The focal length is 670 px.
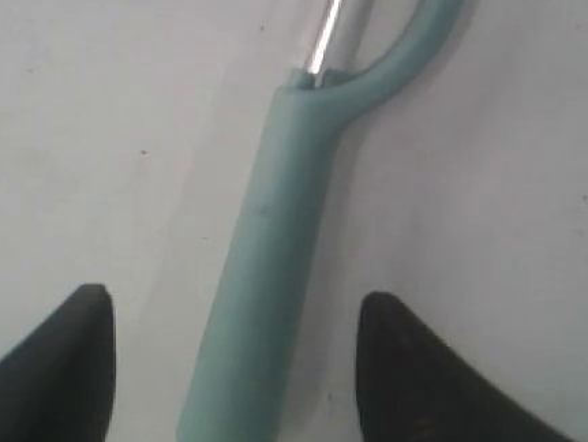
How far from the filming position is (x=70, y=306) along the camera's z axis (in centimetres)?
10.5

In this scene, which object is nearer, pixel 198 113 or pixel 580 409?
pixel 198 113

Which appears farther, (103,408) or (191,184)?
(191,184)

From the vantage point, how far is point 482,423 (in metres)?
0.082

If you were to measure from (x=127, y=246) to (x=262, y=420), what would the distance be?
0.053m

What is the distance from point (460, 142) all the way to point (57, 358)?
0.112 meters

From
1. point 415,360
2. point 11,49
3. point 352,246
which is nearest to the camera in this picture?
point 415,360

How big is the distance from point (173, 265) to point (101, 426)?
62 mm

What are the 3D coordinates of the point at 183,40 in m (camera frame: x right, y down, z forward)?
(-0.026, -0.043, 0.154)

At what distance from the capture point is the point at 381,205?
170 millimetres

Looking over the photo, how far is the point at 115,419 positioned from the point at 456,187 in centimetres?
10.7

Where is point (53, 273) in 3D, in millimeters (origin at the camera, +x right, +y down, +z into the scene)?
(-61, 13, 168)

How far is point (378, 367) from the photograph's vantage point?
0.107 meters

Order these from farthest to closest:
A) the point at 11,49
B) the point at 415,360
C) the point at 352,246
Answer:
the point at 352,246 > the point at 11,49 > the point at 415,360

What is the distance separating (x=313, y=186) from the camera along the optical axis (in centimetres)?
15.9

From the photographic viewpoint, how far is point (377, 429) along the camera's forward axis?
10.9cm

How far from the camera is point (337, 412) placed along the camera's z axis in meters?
0.185

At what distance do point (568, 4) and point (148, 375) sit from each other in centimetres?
13.7

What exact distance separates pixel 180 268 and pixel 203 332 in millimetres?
17

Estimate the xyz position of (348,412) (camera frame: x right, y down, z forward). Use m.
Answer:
(0.014, 0.050, 0.185)

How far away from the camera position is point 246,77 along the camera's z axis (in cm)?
15.8

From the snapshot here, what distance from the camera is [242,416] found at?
0.162 meters
